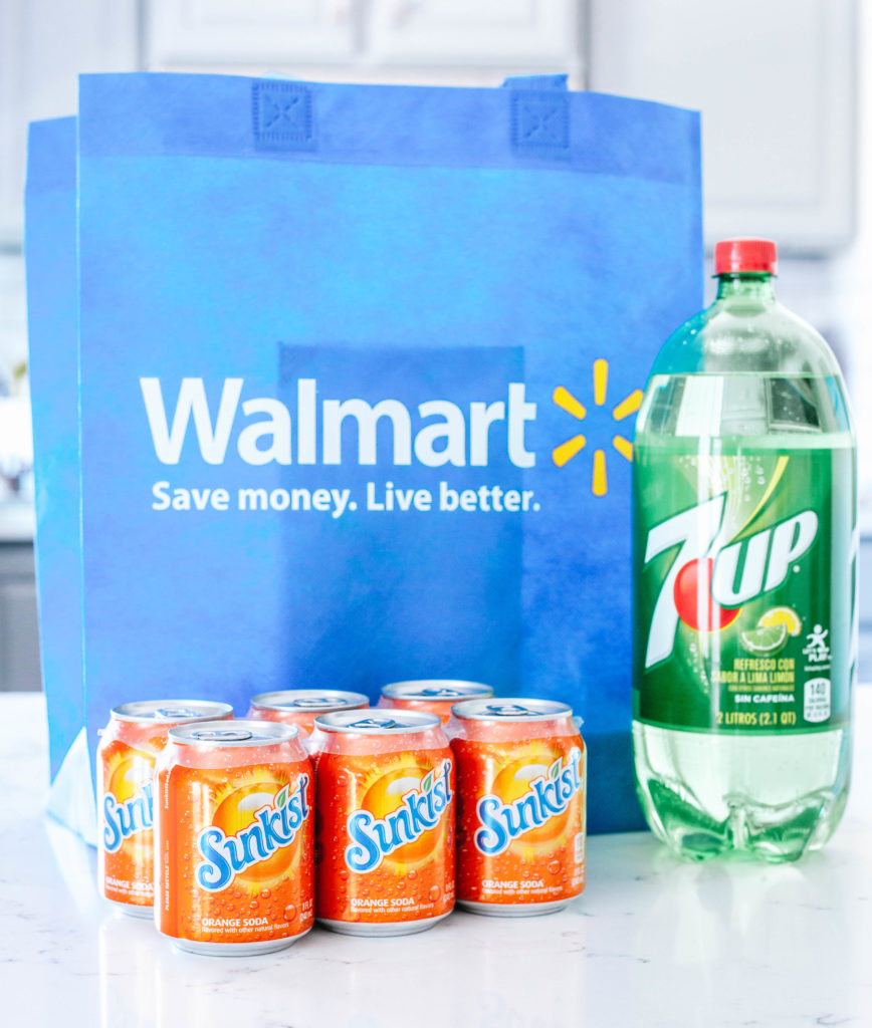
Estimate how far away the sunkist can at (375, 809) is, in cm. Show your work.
Opposite edges: (380, 709), (389, 935)
True size ≈ 12.3 cm
Size in the image = √((389 − 380)² + (935 − 709)²) = 226 px
Focal length ≈ 1140 px
Depth = focal length × true size / size in the image = 1140 × 12.3 / 226 = 62.0 cm
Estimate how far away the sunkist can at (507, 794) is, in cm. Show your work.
Opposite edges: (511, 698), (527, 916)
True size ≈ 12.6 cm
Size in the image = √((527 − 511)² + (916 − 698)²) = 219 px
Depth = focal length × true size / size in the image = 1140 × 12.6 / 219 = 65.6 cm
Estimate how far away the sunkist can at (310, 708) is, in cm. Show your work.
Opposite edges: (249, 707), (367, 707)
True size ≈ 7.5 cm
Size in the image = 367 − 249 = 118 px
Depth = focal length × true size / size in the image = 1140 × 7.5 / 118 = 72.5 cm
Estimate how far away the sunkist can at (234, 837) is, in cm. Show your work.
Opposite edges: (234, 720), (234, 955)
True size ≈ 12.2 cm
Size in the image = 955 − 720 = 235 px
Depth = focal length × true size / size in the image = 1140 × 12.2 / 235 = 59.2 cm
